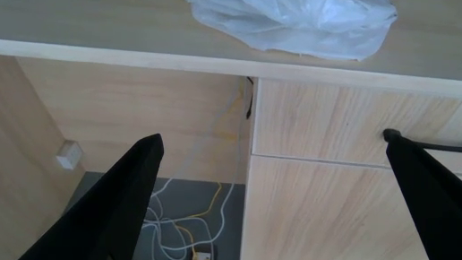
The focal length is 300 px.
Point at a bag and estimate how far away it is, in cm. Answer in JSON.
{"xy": [329, 23], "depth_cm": 25.2}
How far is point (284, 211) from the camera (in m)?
0.497
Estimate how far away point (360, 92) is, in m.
0.306
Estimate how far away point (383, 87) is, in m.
0.296
